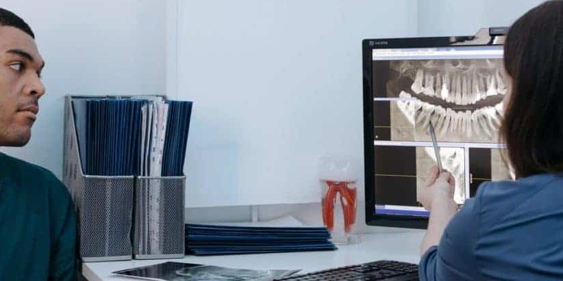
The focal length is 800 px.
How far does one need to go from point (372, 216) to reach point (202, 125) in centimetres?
47

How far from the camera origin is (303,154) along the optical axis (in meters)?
2.03

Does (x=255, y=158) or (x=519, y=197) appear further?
(x=255, y=158)

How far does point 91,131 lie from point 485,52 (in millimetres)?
851

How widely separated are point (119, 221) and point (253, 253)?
30cm

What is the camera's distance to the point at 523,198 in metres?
1.06

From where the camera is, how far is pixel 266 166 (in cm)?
200

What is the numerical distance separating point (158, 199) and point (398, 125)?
0.55 m

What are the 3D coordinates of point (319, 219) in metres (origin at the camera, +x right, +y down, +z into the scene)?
(0.10, 0.21, 2.09)

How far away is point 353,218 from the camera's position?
190cm

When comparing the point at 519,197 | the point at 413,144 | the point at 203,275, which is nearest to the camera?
the point at 519,197

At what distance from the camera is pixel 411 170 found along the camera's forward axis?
1756mm

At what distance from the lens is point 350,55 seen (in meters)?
2.07

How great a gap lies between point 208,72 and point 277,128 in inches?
8.9

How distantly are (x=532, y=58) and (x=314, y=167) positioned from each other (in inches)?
39.4

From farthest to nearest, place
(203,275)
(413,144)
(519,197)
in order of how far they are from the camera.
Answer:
(413,144)
(203,275)
(519,197)

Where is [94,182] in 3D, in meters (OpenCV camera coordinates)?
(-0.39, 0.09, 1.65)

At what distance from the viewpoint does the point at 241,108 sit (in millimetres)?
1972

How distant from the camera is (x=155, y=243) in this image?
1.70 metres

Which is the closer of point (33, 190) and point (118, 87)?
point (33, 190)

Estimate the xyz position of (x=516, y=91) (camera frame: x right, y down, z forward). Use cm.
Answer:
(33, -7, 111)

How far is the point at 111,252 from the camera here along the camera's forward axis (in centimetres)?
167

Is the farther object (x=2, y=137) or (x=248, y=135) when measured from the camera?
(x=248, y=135)
